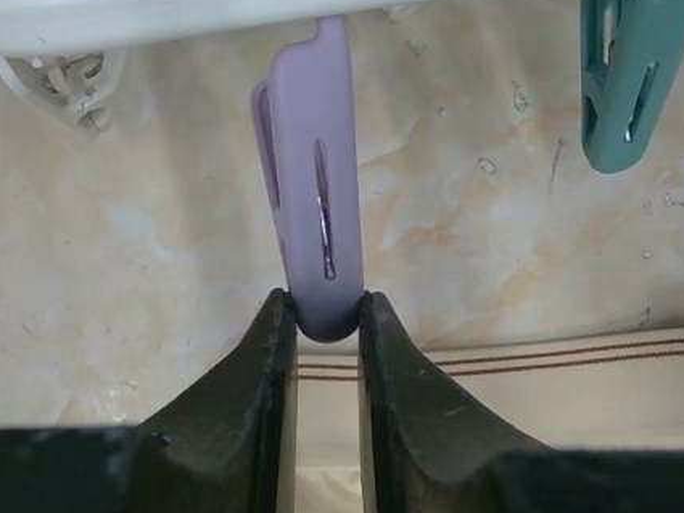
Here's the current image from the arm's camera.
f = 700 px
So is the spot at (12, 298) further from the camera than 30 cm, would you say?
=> No
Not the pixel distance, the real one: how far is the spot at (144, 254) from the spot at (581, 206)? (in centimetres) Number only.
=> 14.4
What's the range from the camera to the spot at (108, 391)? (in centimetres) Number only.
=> 22.9
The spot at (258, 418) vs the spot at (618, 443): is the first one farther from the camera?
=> No
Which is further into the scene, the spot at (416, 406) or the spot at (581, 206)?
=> spot at (581, 206)
